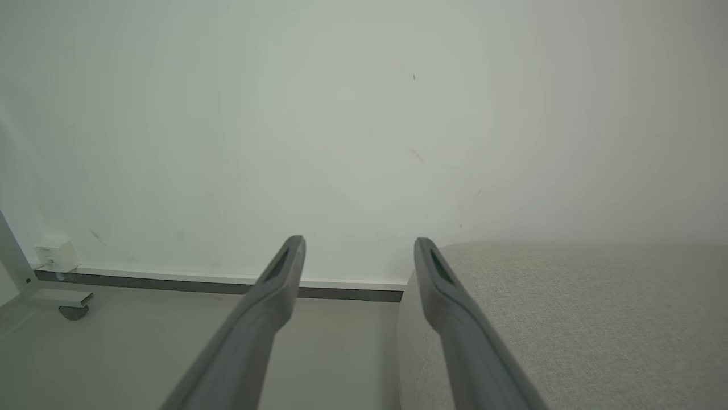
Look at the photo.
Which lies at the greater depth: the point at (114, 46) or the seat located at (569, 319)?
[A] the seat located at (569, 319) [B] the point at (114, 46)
[B]
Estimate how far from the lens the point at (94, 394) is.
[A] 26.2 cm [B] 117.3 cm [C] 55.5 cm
[C]
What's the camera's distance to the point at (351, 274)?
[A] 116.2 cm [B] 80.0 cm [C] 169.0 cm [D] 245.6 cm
[B]
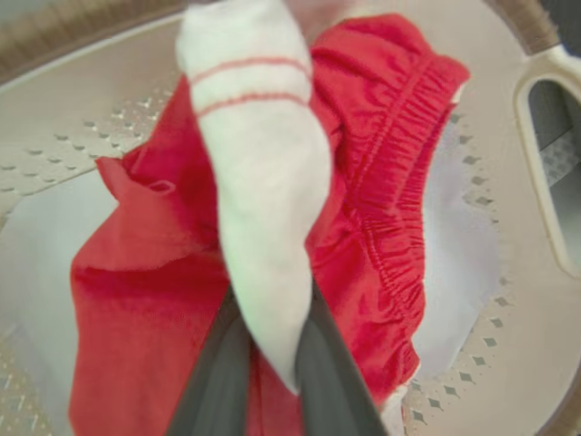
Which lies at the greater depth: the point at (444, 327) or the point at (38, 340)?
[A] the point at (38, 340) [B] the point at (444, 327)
[B]
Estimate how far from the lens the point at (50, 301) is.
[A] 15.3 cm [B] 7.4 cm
[A]
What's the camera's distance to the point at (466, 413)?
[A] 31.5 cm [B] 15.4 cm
[B]
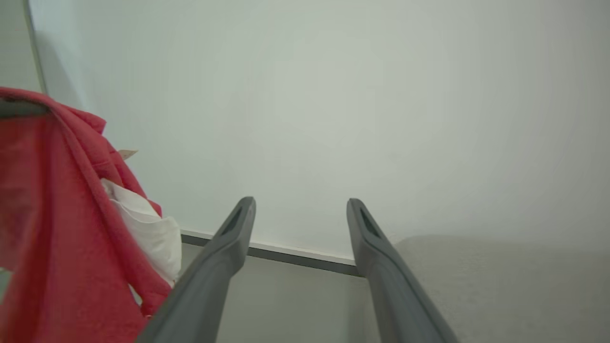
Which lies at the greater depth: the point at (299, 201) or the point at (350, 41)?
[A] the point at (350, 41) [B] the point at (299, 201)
[B]
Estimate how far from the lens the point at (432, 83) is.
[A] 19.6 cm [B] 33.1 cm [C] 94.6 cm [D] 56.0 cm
[D]
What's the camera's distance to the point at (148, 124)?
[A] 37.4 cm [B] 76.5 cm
[B]
